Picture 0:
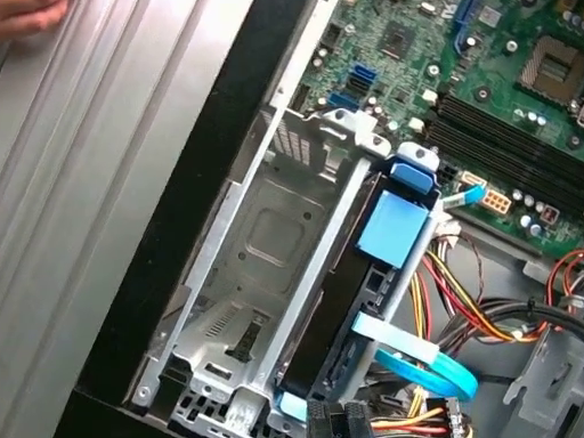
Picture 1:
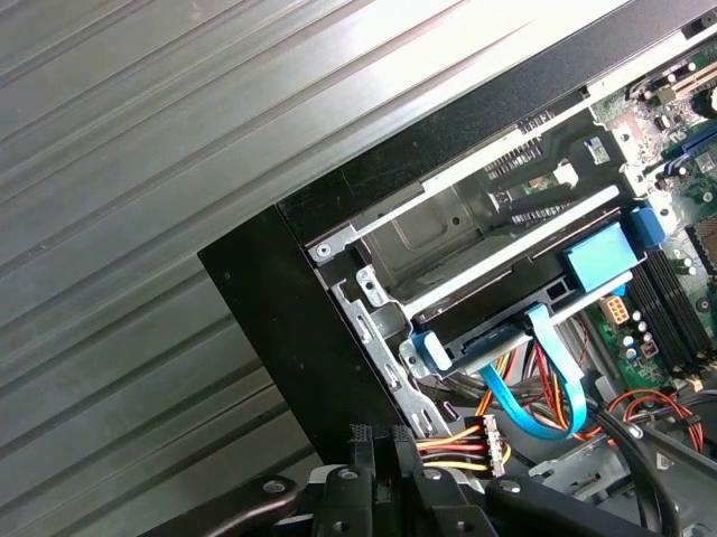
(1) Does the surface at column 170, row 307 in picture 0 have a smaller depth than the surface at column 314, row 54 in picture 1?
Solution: Yes
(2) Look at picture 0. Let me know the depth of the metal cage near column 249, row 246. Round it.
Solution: 34 cm
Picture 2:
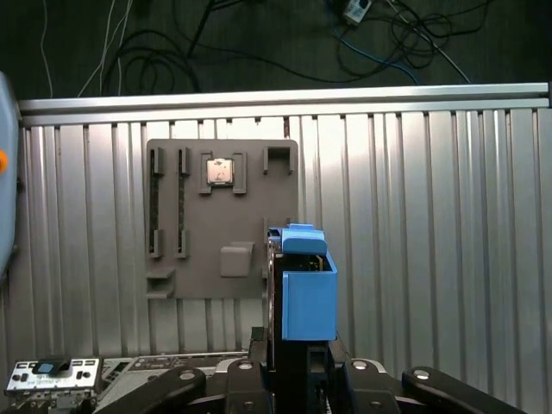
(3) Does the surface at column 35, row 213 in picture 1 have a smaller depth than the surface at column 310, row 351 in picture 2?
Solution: No
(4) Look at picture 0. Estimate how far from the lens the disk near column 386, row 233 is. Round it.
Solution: 18 cm
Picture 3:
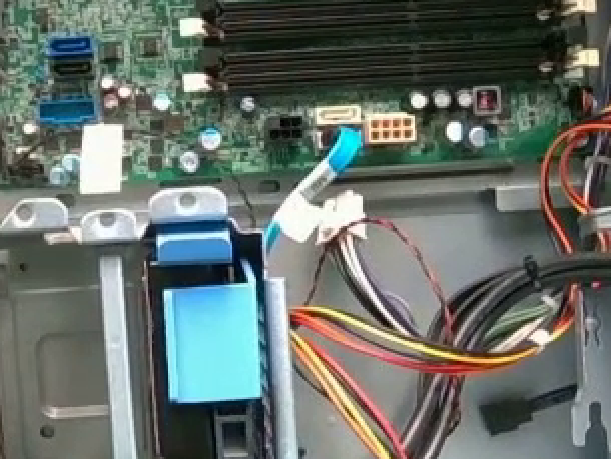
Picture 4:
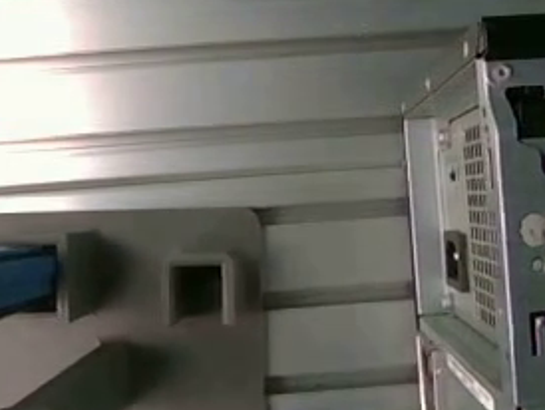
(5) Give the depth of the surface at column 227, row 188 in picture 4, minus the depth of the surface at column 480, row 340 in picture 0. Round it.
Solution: 7 cm
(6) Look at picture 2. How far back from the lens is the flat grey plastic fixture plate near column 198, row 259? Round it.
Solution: 47 cm
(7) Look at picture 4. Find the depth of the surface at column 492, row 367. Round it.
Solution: 24 cm
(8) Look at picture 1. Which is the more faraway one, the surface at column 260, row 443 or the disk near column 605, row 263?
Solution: The surface at column 260, row 443
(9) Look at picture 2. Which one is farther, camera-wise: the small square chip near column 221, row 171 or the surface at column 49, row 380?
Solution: The small square chip near column 221, row 171
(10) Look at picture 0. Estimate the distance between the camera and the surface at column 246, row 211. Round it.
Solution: 34 cm
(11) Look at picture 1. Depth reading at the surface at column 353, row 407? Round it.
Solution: 17 cm
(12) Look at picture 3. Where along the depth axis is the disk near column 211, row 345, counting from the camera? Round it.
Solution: 17 cm
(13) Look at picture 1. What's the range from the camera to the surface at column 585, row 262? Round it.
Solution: 19 cm
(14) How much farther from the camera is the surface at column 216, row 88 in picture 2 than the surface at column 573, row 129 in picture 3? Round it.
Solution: 100 cm
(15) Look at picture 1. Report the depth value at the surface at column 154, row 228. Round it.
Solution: 34 cm
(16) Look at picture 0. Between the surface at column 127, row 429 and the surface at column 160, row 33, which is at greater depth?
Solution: The surface at column 160, row 33
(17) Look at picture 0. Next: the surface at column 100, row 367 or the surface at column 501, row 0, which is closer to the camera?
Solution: The surface at column 100, row 367
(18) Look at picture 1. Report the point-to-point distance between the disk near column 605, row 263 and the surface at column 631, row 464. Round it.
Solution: 17 cm
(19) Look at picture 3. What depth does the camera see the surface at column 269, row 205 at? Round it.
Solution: 33 cm
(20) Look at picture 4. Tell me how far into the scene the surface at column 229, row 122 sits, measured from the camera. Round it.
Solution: 38 cm
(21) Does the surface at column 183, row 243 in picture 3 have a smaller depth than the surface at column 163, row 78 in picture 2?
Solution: Yes
